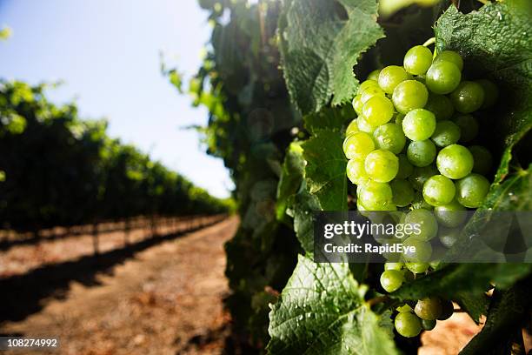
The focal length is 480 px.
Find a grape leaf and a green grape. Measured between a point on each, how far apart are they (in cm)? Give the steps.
Grape leaf: pixel (326, 169), depth ≈ 30.3 cm
Green grape: pixel (442, 77), depth ≈ 23.2 cm
Difference in the image plane ≈ 6.4 cm
Depth difference = 30.3 - 23.2 = 7.1 cm
Straight-line distance = sqrt(difference in the image plane^2 + depth difference^2) = sqrt(6.4^2 + 7.1^2) = 9.6 cm
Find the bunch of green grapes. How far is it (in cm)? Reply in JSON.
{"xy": [419, 160], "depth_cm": 23.9}
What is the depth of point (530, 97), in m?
0.23
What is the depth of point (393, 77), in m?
0.25
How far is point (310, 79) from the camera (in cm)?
39.7
